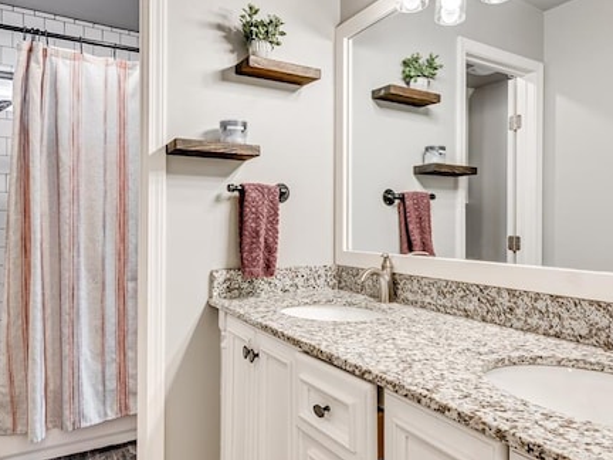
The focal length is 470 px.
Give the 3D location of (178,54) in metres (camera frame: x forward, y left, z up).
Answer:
(1.71, 0.46, 0.64)

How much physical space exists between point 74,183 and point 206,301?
110 cm

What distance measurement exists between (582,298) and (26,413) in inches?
94.3

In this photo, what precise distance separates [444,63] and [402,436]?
1.23 meters

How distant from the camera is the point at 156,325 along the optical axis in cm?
171

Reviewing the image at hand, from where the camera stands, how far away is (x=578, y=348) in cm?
110

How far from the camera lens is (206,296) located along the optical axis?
179cm

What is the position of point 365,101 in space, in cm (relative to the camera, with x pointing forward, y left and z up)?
(195, -25, 54)

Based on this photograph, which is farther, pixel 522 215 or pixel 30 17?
pixel 30 17

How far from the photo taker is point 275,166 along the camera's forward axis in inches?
75.7

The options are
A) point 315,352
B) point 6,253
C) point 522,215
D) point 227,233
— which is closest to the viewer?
point 315,352

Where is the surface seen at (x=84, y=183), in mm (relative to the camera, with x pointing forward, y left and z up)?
(2403, 1109, 234)

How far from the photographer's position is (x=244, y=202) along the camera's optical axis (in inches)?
70.1

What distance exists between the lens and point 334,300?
1790 millimetres

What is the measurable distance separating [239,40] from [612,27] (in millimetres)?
1260

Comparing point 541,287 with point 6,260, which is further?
point 6,260

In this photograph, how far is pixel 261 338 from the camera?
56.1 inches

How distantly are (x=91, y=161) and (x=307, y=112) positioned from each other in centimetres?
119

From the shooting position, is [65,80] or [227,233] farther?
[65,80]

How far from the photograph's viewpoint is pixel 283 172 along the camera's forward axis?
6.37 ft

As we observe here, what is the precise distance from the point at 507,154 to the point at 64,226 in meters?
2.05

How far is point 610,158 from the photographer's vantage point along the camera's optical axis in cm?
112

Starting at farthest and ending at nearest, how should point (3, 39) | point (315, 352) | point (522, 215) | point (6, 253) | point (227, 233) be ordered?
point (3, 39)
point (6, 253)
point (227, 233)
point (522, 215)
point (315, 352)
